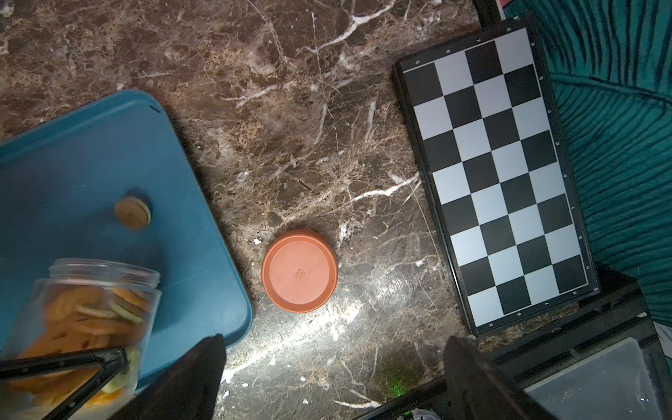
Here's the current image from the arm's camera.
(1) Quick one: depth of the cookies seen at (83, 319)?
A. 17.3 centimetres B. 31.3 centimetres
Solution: A. 17.3 centimetres
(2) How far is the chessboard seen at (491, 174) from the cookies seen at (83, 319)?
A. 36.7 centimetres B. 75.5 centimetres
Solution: A. 36.7 centimetres
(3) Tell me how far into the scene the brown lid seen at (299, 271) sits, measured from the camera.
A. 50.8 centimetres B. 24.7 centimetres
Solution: B. 24.7 centimetres
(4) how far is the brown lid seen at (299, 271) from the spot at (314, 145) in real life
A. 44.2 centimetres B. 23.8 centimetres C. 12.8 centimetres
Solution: C. 12.8 centimetres
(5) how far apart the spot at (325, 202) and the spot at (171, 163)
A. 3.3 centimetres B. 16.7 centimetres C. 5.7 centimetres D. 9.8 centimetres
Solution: B. 16.7 centimetres
